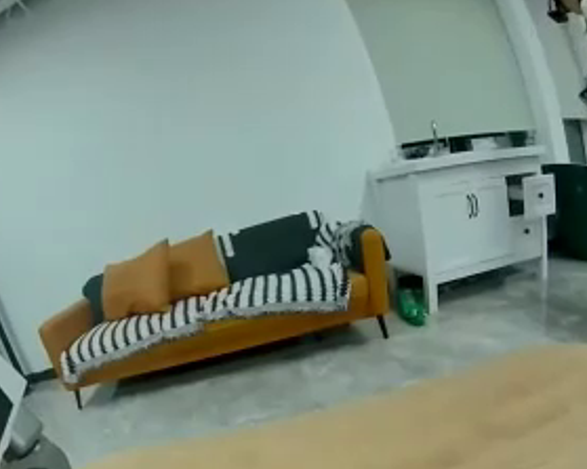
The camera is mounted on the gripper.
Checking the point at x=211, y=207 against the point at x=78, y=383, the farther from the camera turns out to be the point at x=211, y=207.
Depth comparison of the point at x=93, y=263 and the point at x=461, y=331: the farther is the point at x=93, y=263.
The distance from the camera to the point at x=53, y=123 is 157 centimeters.
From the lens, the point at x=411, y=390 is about 42 centimeters away.
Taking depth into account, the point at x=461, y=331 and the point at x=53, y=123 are 233 centimeters apart.
